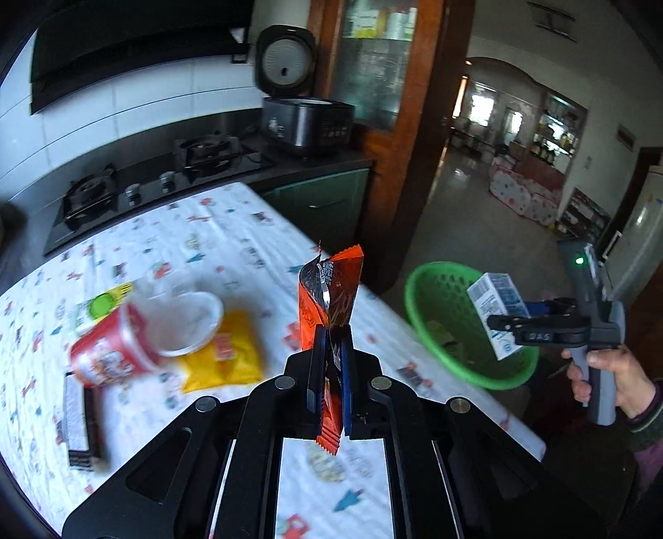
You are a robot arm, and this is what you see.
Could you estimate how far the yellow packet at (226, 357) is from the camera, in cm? 23.3
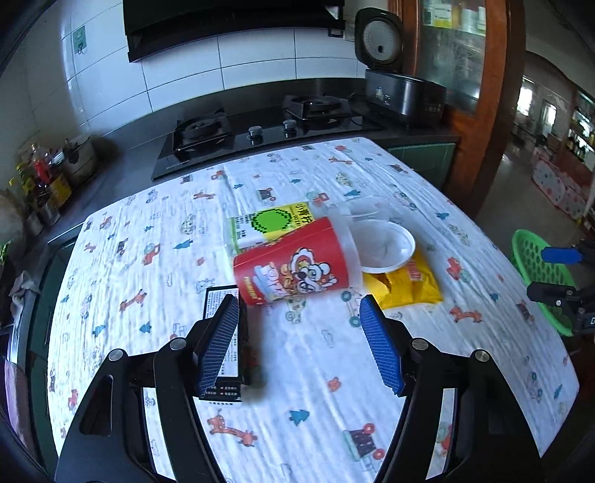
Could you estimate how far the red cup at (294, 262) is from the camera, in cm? 20.5
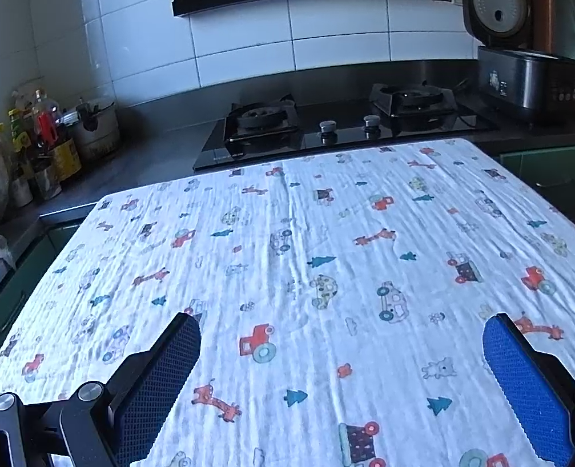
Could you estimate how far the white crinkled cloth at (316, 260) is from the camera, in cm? 39.8
